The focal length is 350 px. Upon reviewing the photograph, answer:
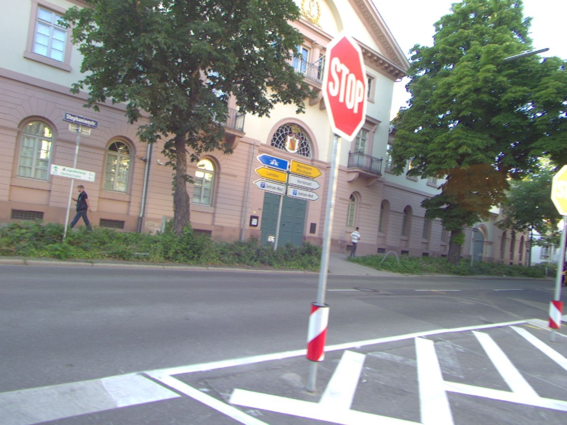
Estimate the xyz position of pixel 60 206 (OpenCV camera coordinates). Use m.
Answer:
(-9.10, -0.24, 13.97)

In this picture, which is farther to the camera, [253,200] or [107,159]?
[253,200]

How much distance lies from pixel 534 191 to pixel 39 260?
34465 mm

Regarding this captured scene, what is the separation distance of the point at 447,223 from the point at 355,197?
6.01 meters

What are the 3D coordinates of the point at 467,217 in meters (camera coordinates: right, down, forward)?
(10.99, 0.32, 21.19)

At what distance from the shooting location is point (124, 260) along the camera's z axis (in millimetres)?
9664

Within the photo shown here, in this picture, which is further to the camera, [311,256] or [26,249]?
[311,256]

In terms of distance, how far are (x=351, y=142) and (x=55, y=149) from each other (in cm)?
1466

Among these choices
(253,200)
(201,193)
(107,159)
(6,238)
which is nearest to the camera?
(6,238)

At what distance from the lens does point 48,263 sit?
8.03m

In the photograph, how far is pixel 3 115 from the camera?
12798mm

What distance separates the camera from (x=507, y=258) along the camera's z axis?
40936mm

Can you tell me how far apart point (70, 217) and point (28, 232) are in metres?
5.52

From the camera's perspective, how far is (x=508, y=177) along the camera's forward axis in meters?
20.5

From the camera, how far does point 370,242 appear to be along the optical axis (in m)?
25.1

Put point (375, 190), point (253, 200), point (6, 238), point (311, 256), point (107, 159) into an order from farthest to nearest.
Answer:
point (375, 190), point (253, 200), point (107, 159), point (311, 256), point (6, 238)

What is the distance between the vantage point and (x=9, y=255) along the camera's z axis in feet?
26.3

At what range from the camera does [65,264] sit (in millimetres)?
8292

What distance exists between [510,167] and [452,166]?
300cm

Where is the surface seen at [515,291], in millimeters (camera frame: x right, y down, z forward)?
(10353, 3409, 15879)

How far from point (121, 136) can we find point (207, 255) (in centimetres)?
770

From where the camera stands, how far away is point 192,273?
31.1 feet
